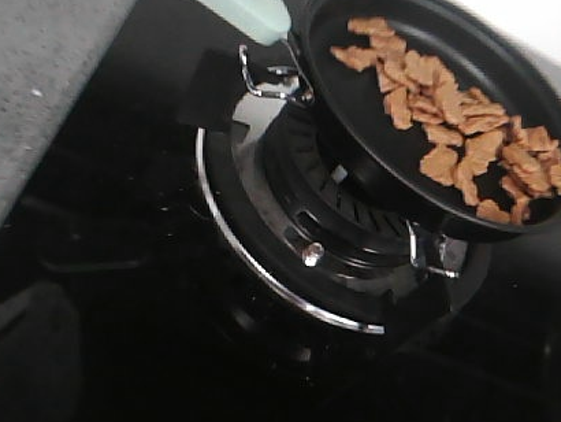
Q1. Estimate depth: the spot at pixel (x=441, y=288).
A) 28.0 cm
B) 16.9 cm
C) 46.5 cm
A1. A

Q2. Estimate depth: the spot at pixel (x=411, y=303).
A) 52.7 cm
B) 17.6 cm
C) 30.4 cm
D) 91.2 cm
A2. C

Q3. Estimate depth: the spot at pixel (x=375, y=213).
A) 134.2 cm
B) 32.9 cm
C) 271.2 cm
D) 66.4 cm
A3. B

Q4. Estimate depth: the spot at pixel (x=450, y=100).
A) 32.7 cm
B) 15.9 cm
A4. A

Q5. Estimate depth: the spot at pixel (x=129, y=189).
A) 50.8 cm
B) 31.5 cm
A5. B

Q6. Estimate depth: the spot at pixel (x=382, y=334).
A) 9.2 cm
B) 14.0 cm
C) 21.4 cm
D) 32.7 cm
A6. D

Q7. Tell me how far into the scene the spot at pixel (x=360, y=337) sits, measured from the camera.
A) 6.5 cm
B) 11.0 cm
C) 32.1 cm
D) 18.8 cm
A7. C

